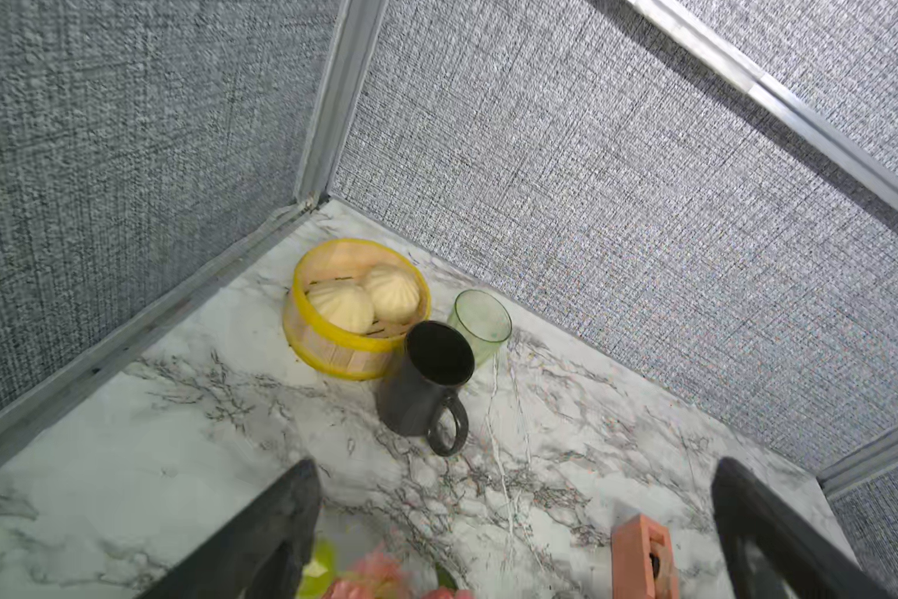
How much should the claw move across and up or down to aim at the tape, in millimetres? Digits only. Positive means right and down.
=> (143, 373)
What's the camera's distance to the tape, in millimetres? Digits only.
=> 422
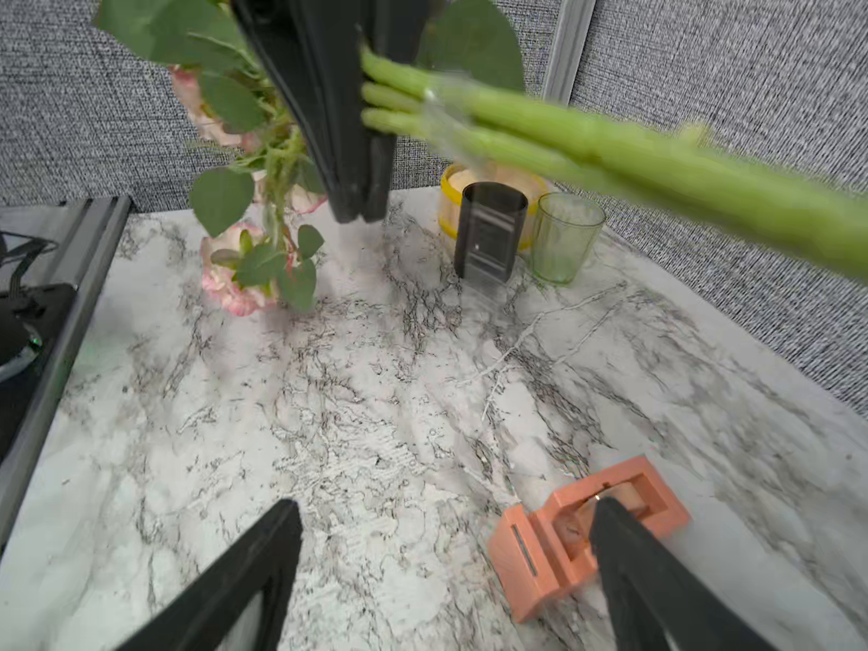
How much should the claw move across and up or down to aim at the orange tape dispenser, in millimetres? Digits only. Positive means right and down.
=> (49, 116)
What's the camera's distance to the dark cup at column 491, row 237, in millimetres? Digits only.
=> 435
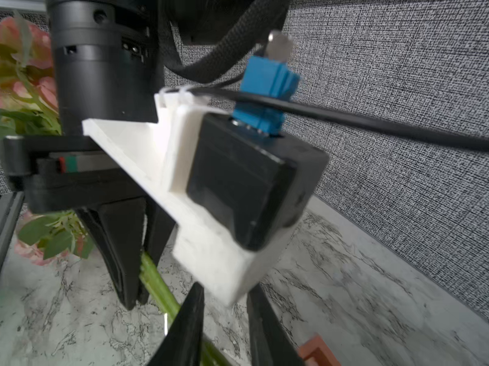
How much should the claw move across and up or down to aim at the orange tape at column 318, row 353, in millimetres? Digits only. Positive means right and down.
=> (114, 210)
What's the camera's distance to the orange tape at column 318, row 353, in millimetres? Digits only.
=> 256
